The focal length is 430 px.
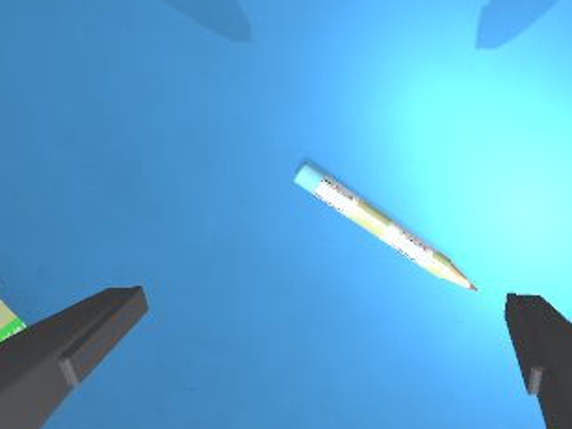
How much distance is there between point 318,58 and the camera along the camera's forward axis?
23.6 cm

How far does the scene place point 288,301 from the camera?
31.6 centimetres

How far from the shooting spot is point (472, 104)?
0.714ft

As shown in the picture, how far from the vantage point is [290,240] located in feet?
0.96

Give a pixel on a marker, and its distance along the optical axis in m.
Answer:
[379,223], 0.252 m

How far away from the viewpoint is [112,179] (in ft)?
1.03

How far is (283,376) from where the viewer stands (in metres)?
0.35
